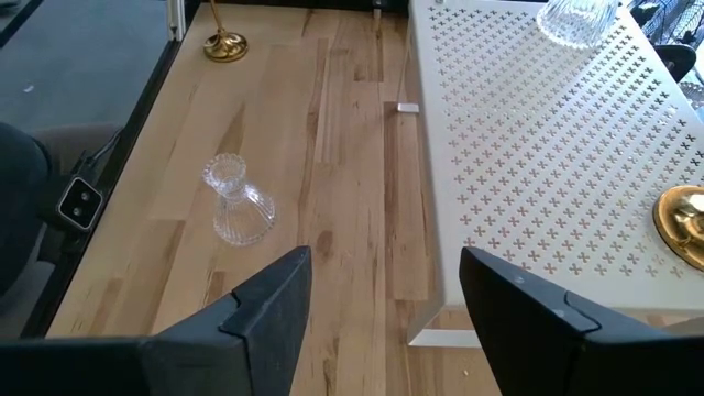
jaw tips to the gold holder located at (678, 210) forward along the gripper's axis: 12.3 centimeters
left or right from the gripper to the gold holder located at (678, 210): right
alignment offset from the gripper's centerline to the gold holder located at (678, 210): right: 20.4 centimeters, down: 3.6 centimeters
